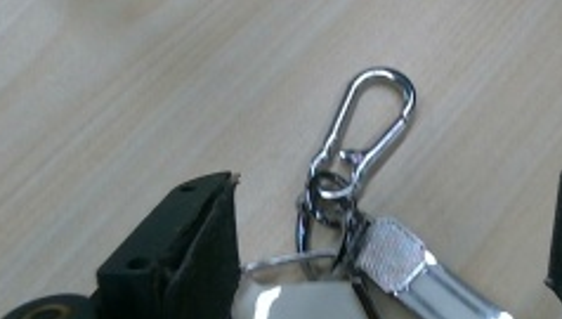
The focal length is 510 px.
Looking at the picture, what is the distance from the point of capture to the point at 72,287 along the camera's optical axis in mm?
154

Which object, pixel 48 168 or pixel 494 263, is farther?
pixel 48 168

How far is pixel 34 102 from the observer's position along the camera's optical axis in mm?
176

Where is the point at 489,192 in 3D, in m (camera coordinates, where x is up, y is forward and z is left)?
(-0.010, 0.143, -0.061)

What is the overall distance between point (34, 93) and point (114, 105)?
2.7 cm

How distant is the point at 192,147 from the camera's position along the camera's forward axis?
16.2cm

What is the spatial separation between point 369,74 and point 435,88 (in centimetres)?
2.1

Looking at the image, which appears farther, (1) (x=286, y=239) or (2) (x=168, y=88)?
(2) (x=168, y=88)

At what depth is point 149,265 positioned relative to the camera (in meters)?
0.070

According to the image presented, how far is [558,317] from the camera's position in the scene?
130 mm

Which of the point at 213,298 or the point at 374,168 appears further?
the point at 374,168

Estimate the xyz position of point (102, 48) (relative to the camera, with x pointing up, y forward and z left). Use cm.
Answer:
(3.6, 17.8, 5.7)

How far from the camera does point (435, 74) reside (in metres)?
0.158

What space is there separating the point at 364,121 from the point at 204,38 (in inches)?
2.37

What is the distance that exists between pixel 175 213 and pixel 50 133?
4.07 inches

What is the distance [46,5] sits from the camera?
0.614 ft

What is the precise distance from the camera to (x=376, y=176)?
0.150 metres

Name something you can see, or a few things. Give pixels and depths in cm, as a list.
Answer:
- silver carabiner clip (369, 133): 15.5 cm
